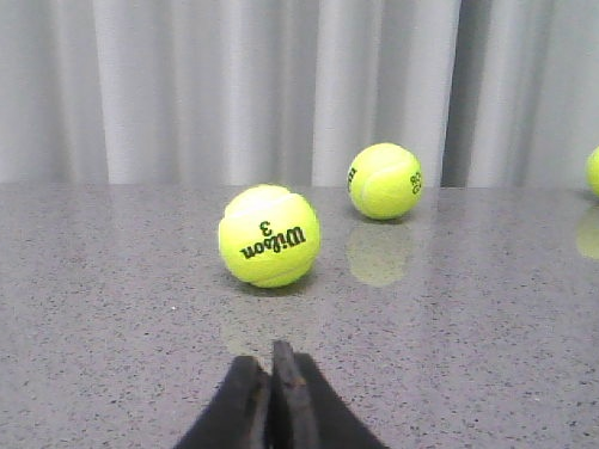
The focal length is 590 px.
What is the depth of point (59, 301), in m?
0.366
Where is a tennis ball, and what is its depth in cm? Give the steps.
Pixel: (269, 232)
Endpoints: (269, 185), (269, 287)
Apparent size = 287 - 185 = 102 px
Real size: about 6.4 cm
Depth = focal length * real size / apparent size = 590 * 6.4 / 102 = 37.0 cm
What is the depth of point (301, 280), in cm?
39.9
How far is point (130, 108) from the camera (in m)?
0.606
